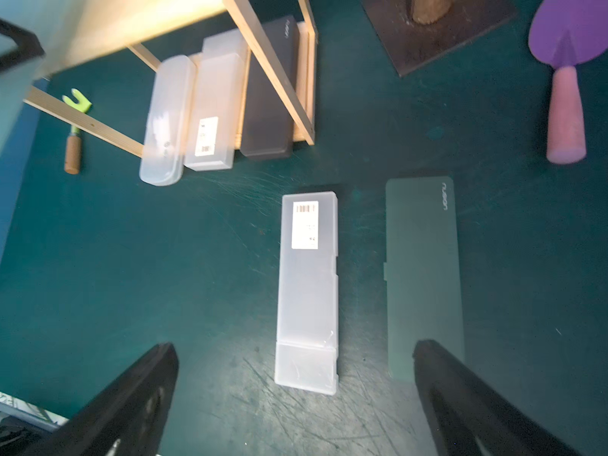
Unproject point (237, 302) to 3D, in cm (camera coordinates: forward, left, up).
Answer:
(35.8, 9.4, -9.6)

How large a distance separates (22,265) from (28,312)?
10.6 cm

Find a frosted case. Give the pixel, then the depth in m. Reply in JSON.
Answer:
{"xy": [307, 285], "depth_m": 0.313}

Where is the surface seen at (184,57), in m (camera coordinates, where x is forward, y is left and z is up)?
(0.419, 0.207, 0.276)

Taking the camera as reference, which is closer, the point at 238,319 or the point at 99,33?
the point at 99,33

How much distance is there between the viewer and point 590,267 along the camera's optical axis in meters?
0.260

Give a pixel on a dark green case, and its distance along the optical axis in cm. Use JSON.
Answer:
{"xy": [425, 276], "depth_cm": 28.0}

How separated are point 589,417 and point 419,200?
0.729 feet

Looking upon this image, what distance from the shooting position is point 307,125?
0.331 m

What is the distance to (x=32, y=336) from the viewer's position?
475 millimetres

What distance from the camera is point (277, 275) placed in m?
0.348

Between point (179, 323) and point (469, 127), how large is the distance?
459 mm

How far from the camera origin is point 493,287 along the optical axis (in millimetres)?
278

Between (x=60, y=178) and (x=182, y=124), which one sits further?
(x=60, y=178)

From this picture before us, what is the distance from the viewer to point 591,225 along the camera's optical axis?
0.869 feet

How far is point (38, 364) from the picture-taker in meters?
0.456

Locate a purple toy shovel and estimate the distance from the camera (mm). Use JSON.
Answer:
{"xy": [568, 79], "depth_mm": 272}

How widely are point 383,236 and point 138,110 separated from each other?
0.531 meters

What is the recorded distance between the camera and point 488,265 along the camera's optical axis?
0.282 metres

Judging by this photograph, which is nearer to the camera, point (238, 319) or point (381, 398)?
point (381, 398)
